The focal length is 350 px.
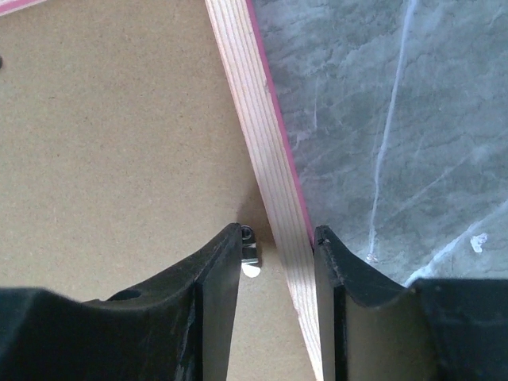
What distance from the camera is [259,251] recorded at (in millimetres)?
163

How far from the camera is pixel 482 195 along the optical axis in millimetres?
144

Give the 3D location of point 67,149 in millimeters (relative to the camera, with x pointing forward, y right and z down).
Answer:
(169, -86, -19)

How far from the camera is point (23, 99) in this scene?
16.6 centimetres

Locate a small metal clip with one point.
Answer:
[249, 253]

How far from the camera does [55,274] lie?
181 mm

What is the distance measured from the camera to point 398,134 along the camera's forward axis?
144 millimetres

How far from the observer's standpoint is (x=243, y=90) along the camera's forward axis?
5.52 inches

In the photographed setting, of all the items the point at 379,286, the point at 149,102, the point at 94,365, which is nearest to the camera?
the point at 94,365

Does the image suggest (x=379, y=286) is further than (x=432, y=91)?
No

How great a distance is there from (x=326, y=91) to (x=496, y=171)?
84 millimetres

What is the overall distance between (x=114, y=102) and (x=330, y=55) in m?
0.097

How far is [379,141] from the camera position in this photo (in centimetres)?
14.7

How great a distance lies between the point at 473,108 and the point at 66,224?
0.194 metres

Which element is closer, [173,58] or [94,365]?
[94,365]

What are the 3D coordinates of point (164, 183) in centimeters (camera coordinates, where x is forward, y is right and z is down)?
(16.5, -4.1, -0.3)

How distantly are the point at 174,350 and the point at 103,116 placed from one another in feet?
0.440

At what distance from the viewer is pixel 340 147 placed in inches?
5.91
